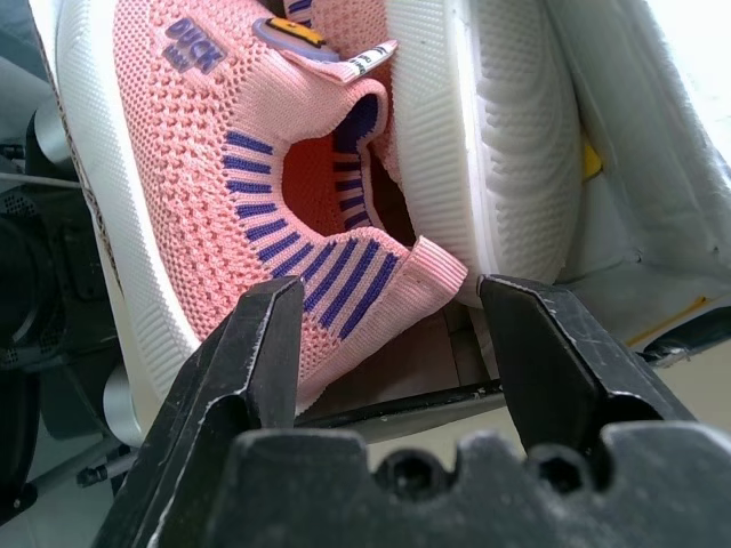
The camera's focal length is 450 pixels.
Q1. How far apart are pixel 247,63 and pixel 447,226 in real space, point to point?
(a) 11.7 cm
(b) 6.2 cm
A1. b

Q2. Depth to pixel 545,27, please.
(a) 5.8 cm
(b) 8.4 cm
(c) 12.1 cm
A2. c

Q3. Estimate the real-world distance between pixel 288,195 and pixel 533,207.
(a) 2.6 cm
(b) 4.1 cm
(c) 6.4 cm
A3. c

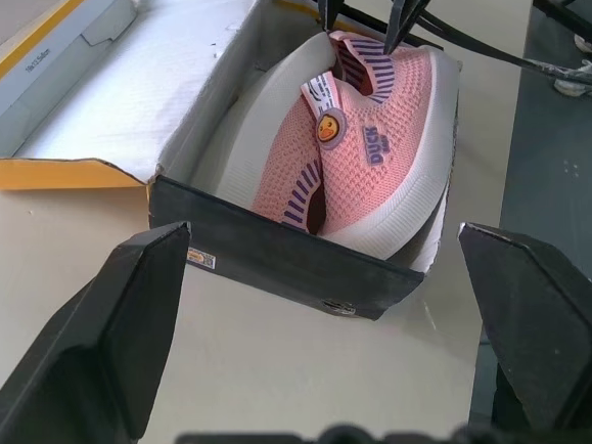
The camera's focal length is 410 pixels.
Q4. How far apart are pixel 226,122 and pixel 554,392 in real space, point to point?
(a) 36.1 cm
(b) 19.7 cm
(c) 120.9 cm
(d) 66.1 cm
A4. b

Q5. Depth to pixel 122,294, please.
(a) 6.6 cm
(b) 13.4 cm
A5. a

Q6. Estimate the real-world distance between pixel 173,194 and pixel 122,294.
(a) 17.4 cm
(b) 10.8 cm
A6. b

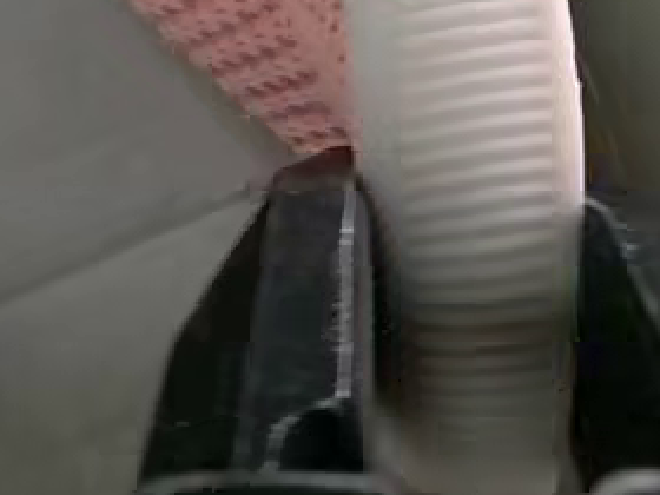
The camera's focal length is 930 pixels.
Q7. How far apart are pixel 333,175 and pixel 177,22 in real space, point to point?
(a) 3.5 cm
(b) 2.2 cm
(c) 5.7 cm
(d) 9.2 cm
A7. c

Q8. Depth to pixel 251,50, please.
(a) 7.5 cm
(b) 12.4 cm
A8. b

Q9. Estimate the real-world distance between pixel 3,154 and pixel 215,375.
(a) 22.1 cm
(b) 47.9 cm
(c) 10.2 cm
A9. c

